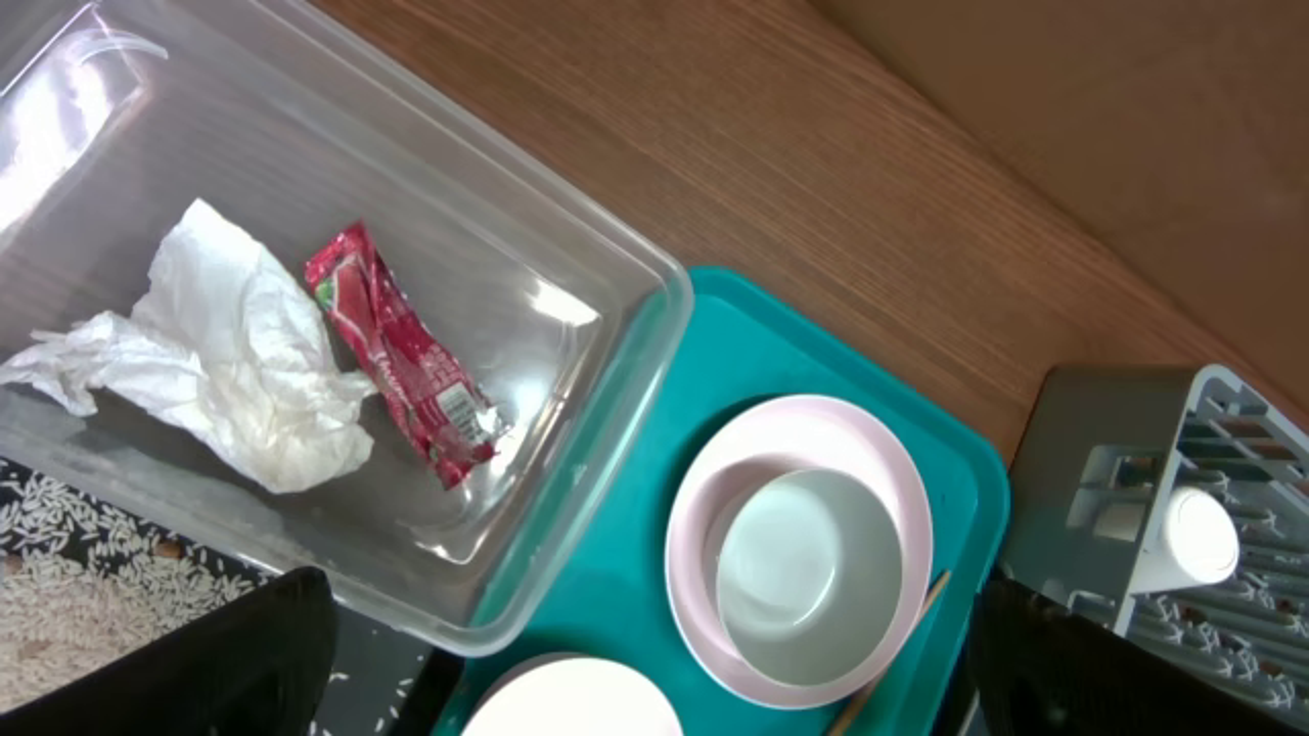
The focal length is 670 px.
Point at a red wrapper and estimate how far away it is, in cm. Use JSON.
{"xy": [442, 411], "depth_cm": 33.8}
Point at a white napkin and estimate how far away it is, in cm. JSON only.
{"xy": [215, 358], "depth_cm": 28.4}
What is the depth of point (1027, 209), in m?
0.509
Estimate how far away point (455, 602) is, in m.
0.345
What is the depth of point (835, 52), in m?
0.454
